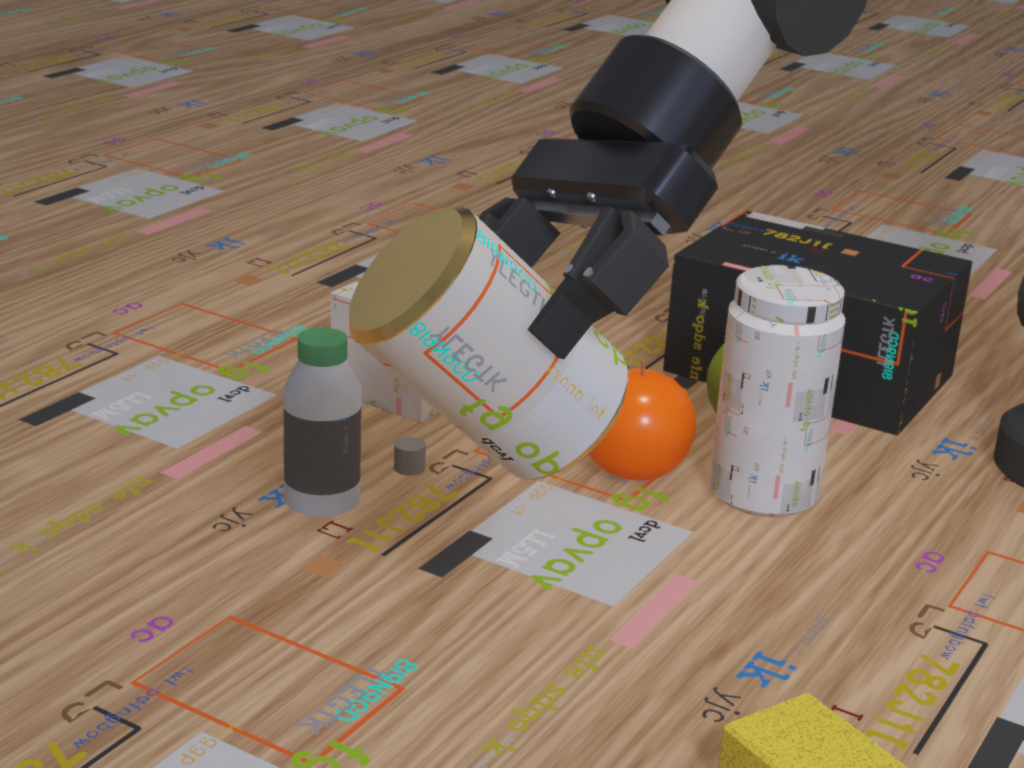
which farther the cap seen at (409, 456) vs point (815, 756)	The cap seen at (409, 456).
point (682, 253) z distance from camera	120 cm.
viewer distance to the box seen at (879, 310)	113 cm.
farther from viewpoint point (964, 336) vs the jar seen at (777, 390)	Point (964, 336).
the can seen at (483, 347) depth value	68 cm.
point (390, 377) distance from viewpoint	114 cm.
